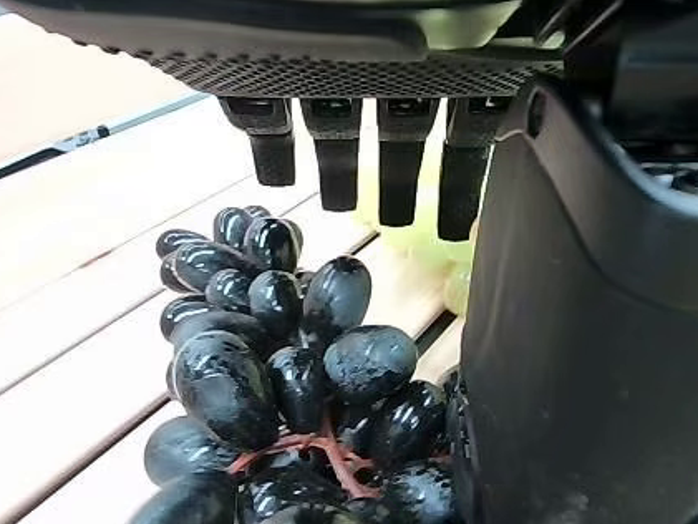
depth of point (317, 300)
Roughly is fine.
15 centimeters.
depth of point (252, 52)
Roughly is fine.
7 centimeters.
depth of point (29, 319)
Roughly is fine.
26 centimeters.
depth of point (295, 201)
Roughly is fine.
33 centimeters.
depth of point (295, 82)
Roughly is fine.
9 centimeters.
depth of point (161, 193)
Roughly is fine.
34 centimeters.
